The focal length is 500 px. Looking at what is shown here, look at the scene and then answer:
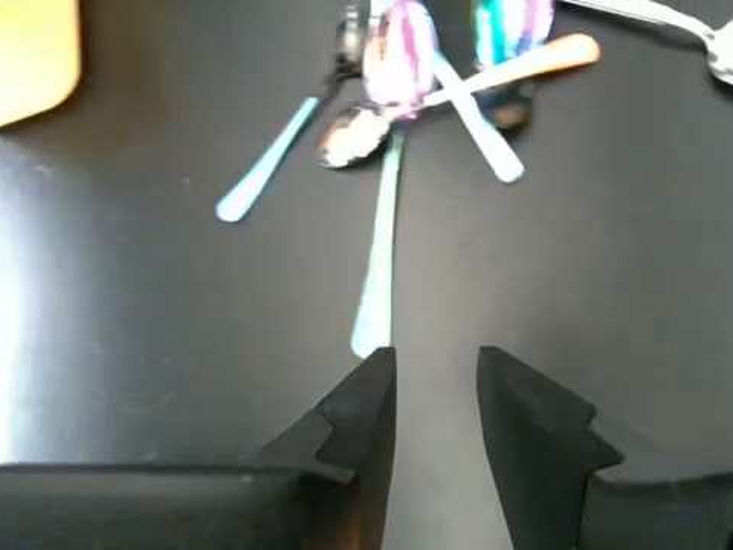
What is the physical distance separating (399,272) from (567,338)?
3.83 inches

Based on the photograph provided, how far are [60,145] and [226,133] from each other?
148 mm

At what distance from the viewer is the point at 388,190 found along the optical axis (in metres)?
0.291

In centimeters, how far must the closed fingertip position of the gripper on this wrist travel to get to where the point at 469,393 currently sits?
16.4

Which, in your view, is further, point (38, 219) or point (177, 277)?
point (38, 219)

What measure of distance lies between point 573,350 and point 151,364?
0.860 feet

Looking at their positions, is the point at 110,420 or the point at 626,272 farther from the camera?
the point at 110,420

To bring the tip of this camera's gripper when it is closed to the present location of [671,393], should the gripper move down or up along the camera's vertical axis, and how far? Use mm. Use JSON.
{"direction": "down", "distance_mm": 37}

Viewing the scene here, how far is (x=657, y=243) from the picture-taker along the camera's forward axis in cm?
24.1

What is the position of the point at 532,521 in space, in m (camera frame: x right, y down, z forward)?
(0.026, 0.039, 0.076)

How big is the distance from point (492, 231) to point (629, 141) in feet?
0.277

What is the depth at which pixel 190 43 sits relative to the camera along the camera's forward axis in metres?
0.357

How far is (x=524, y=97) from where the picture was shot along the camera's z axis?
26.4cm

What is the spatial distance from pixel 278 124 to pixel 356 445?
292mm

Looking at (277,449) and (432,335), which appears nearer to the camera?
(277,449)

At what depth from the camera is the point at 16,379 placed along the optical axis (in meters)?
0.369

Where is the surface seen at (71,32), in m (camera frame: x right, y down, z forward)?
(-0.218, -0.179, 0.374)

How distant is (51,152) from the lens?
1.272ft

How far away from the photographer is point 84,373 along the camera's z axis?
349 mm

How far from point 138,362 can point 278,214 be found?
0.455ft

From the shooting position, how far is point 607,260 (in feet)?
0.813

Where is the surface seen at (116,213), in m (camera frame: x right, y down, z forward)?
(-0.177, -0.044, 0.358)

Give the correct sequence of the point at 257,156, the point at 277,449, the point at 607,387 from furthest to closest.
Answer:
the point at 257,156, the point at 607,387, the point at 277,449

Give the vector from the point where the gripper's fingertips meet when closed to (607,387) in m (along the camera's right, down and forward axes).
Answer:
(0.105, 0.036, 0.131)

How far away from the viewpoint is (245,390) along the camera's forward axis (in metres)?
0.306

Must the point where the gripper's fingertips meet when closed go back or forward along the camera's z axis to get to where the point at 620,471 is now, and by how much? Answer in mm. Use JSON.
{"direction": "back", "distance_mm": 53}

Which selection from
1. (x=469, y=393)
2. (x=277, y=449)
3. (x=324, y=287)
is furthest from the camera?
(x=324, y=287)
